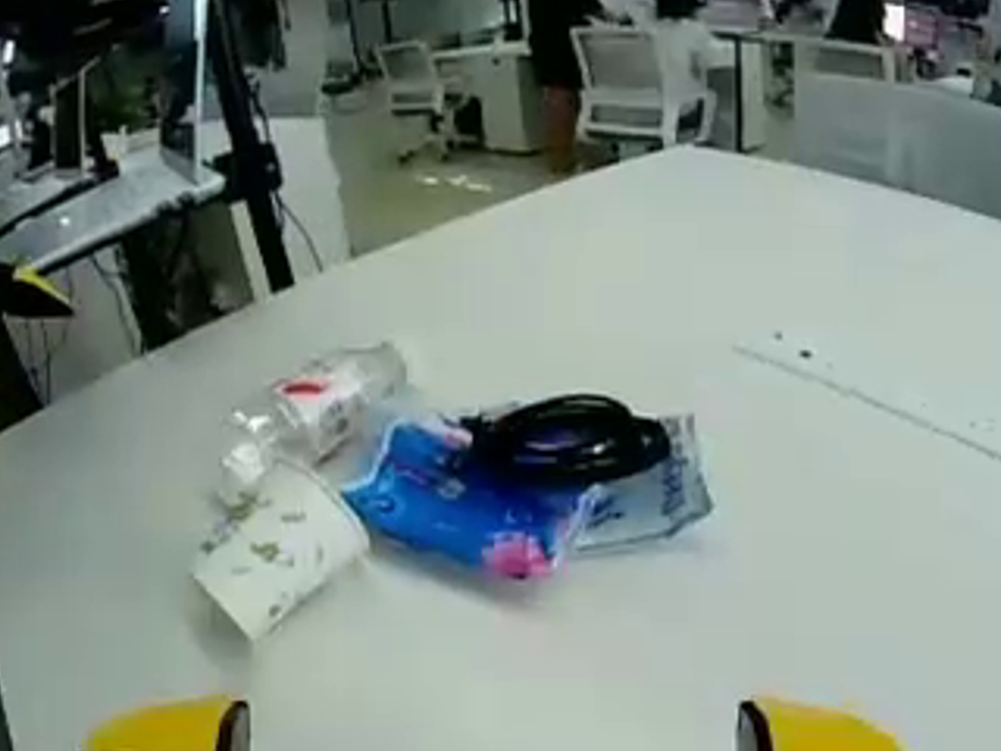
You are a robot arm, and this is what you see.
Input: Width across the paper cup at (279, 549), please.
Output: approximately 55 mm
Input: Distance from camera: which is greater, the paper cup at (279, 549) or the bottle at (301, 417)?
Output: the bottle
